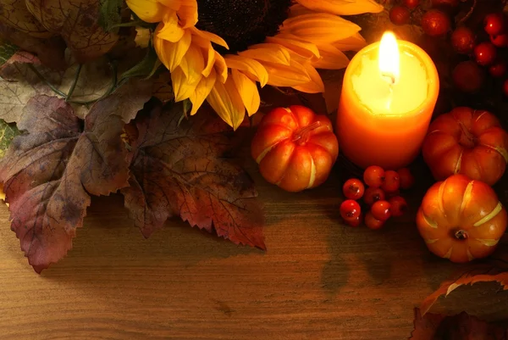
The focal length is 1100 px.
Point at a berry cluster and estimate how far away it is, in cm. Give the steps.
Location: (375, 196)
Endpoints: (342, 216), (411, 175)
Apparent size = sqrt((411 - 342)^2 + (216 - 175)^2) = 80 px
Physical size: about 4.9 cm
Depth = focal length * physical size / apparent size = 1100 * 4.9 / 80 = 67.4 cm
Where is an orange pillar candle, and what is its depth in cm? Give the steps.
Location: (387, 103)
Endpoints: (370, 164), (402, 41)
Apparent size = sqrt((402 - 370)^2 + (164 - 41)^2) = 127 px
Physical size: about 7.7 cm
Depth = focal length * physical size / apparent size = 1100 * 7.7 / 127 = 66.7 cm
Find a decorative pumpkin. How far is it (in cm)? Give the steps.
Location: (461, 219)
Endpoints: (421, 206), (503, 232)
Apparent size = sqrt((503 - 421)^2 + (232 - 206)^2) = 86 px
Physical size: about 5.0 cm
Depth = focal length * physical size / apparent size = 1100 * 5.0 / 86 = 64.0 cm
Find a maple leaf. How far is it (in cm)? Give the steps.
Location: (190, 177)
Endpoints: (133, 121), (263, 248)
Apparent size = sqrt((263 - 133)^2 + (248 - 121)^2) = 182 px
Physical size: about 11.0 cm
Depth = focal length * physical size / apparent size = 1100 * 11.0 / 182 = 66.5 cm
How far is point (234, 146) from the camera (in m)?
0.683
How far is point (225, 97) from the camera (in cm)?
65.8
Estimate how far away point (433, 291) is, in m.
0.651
